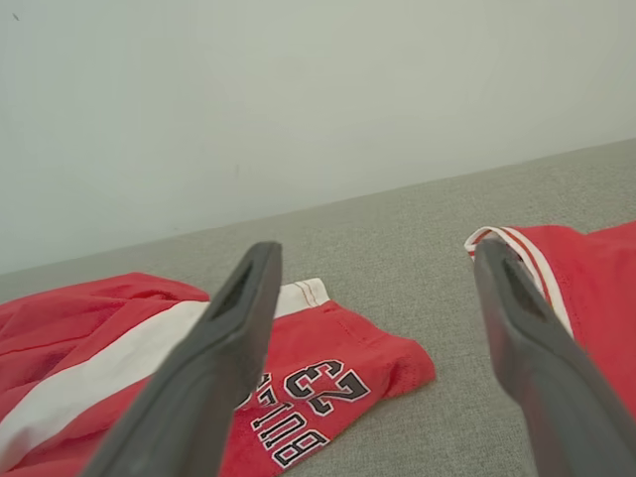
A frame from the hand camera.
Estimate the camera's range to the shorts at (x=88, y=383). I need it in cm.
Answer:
28.3
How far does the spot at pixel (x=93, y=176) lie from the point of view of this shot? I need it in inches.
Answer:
27.3
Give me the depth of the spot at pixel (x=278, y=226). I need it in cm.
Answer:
48.3
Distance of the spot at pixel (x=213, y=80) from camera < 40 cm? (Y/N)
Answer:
N.
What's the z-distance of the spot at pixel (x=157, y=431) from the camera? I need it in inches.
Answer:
2.8
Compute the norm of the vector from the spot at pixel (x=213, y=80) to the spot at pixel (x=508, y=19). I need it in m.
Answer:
0.366
